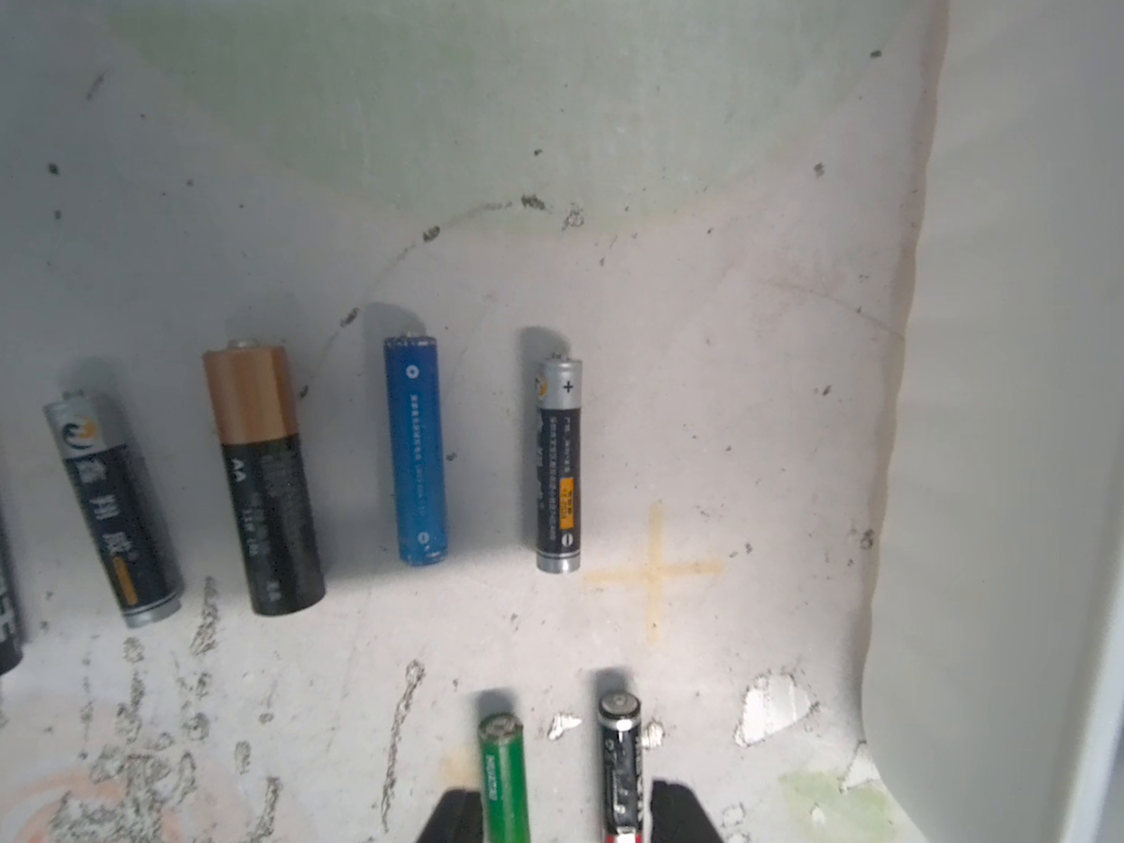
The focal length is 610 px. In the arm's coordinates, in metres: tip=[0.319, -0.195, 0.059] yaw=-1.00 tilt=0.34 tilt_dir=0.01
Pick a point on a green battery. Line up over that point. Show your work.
Green battery: pixel (503, 731)
Going straight down, the gripper lands at: (533, 632)
Error right in the picture ~ -0.008 m
Error up in the picture ~ -0.018 m
Picture right, in the arm's axes = (cos(yaw), sin(yaw)) = (cos(-1.00), sin(-1.00)) = (0.540, -0.841)
Picture up, in the arm's axes = (-sin(yaw), cos(yaw)) = (0.841, 0.540)
Move = error right * picture right + error up * picture up = -0.008 * (0.540, -0.841) + (-0.018) * (0.841, 0.540) = (-0.019, -0.003) m
New position = tip + move = (0.319, -0.195) + (-0.019, -0.003) = (0.300, -0.198) m
Length of the move = sqrt((-0.019)**2 + (-0.003)**2) = 0.019 m
Lined up before moving (within 0.02 m)? 0.019 < 0.02, so yes
